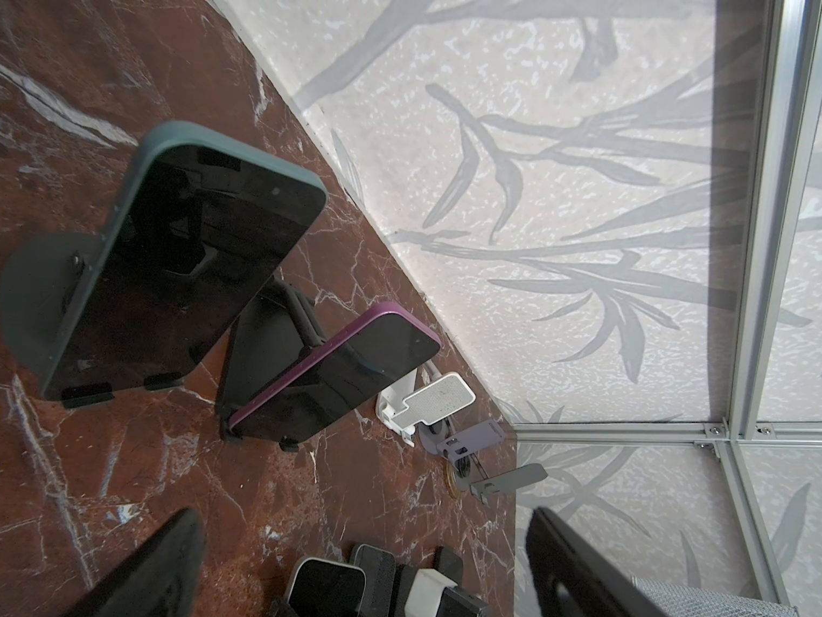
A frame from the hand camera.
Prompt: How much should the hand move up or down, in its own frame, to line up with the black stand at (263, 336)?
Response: 60 millimetres down

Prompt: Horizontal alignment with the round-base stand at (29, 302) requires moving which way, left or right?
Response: Left

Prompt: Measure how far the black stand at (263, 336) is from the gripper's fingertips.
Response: ~233 millimetres

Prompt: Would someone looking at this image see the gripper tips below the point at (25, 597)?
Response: No

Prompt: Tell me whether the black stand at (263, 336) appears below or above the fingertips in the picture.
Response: Above

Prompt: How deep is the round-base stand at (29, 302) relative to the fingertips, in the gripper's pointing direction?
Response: ~118 millimetres

